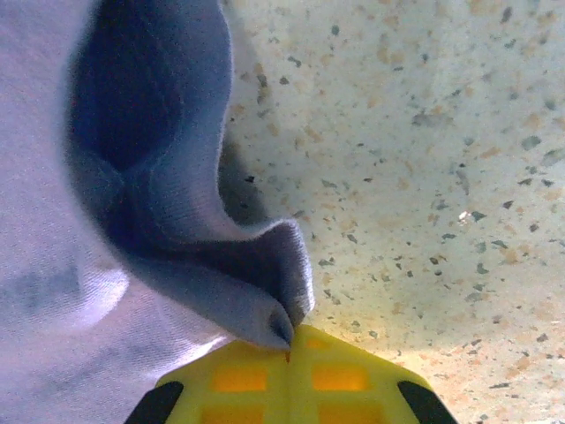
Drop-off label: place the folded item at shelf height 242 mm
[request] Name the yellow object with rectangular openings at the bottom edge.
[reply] The gripper's fingers
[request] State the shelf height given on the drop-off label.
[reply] 242 mm
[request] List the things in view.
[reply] A piece of bluish-purple fabric, a speckled pale surface and yellow gripper fingers are in view.
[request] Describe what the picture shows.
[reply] A robot or hand-held gripper is at the edge of a folded cloth lying on a flat, speckled surface.
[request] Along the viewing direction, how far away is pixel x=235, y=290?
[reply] The depth is 3.4 in.
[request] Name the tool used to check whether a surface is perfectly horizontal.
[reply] A spirit level
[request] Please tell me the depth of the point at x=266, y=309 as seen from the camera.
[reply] Roughly 3.3 in from the viewpoint.
